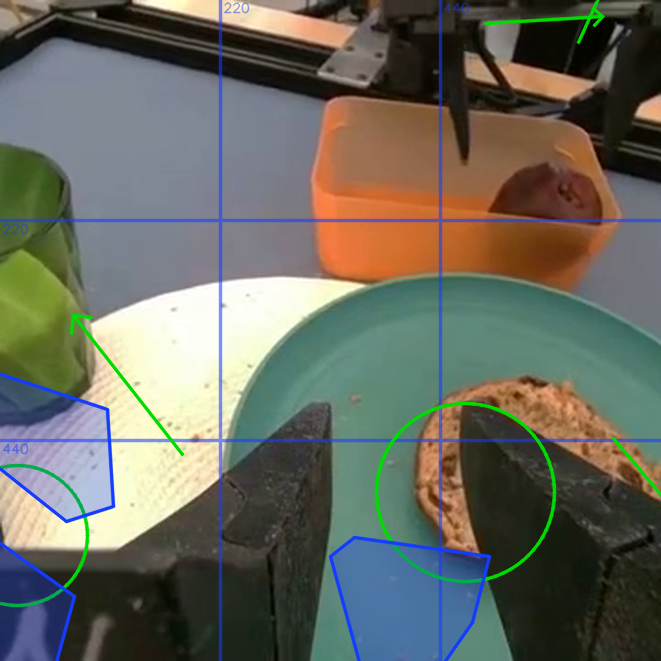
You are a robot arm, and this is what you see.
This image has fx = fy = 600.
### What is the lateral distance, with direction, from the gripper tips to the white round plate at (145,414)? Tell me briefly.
Roughly 11.5 centimeters left.

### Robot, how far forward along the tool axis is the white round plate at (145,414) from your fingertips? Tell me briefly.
Something like 18.5 centimeters.

